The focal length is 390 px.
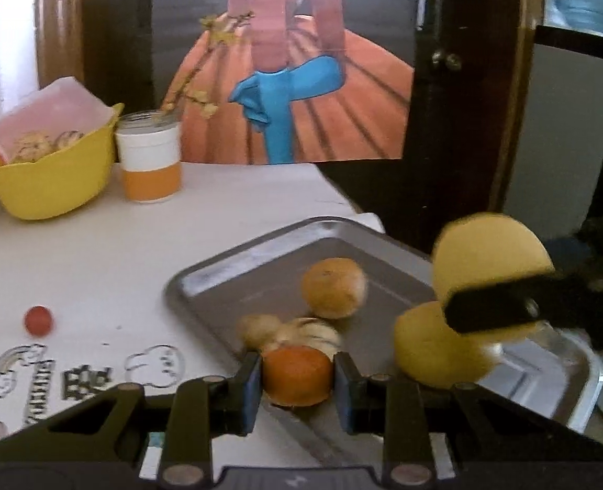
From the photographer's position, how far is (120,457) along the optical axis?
0.062 metres

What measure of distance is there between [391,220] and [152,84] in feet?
2.343

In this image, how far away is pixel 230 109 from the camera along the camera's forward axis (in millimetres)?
792

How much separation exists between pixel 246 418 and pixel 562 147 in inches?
30.86

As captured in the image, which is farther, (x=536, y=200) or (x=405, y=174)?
(x=405, y=174)

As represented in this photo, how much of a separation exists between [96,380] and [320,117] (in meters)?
0.766

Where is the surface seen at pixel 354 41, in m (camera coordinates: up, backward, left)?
(0.463, -0.788, -0.119)

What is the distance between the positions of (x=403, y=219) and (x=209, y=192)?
0.708 meters

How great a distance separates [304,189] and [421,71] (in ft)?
1.894

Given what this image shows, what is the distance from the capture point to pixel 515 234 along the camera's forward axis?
0.141m

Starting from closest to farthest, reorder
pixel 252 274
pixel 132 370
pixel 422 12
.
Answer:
pixel 132 370 < pixel 252 274 < pixel 422 12

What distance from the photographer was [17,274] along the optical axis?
1.045ft

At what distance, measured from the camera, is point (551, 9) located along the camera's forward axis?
0.622 metres

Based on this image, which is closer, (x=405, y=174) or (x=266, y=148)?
(x=266, y=148)

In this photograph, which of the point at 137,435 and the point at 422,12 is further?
the point at 422,12

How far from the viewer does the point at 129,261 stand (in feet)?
1.150

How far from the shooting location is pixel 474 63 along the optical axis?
0.809 m

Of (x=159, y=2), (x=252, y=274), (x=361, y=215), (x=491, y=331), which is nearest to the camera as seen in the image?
(x=491, y=331)

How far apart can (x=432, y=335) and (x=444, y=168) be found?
0.876m

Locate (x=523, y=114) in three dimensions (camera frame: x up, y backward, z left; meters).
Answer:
(0.288, -0.707, -0.479)

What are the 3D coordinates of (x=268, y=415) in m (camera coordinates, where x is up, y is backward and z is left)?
(-0.100, -0.211, 0.019)

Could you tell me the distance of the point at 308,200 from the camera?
19.35 inches

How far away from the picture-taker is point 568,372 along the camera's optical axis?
0.225 meters
